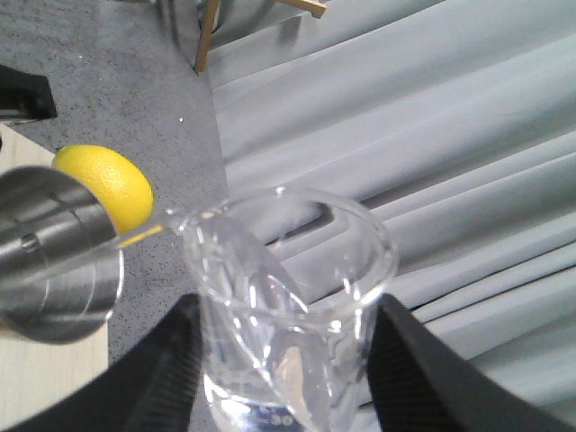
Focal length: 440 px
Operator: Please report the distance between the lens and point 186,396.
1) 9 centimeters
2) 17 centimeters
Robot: 1
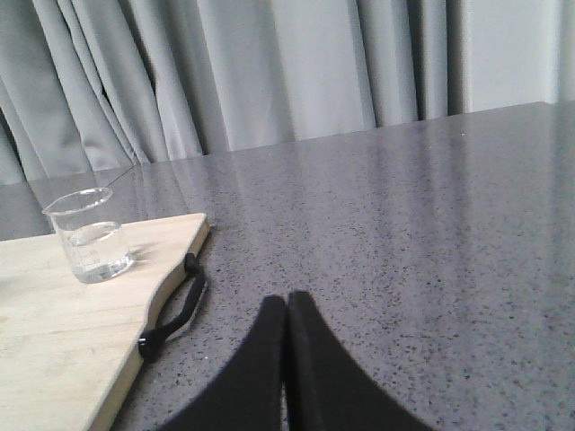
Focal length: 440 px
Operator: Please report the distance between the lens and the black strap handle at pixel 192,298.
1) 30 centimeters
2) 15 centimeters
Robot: 1
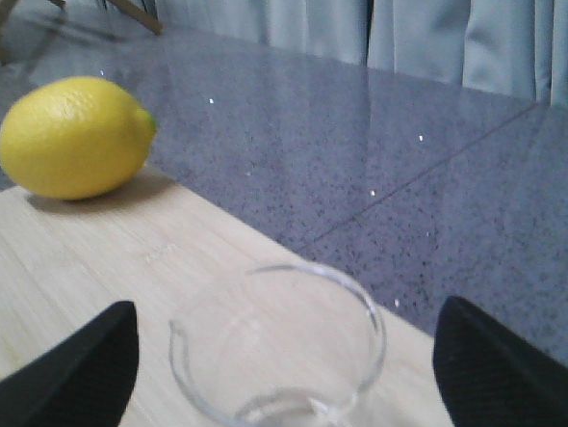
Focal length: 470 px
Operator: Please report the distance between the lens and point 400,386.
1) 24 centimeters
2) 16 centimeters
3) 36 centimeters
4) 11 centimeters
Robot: 2
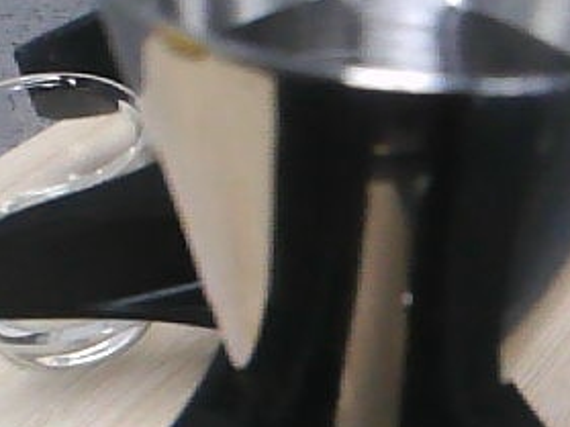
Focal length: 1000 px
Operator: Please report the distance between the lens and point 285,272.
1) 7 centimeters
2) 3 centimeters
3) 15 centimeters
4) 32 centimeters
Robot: 1
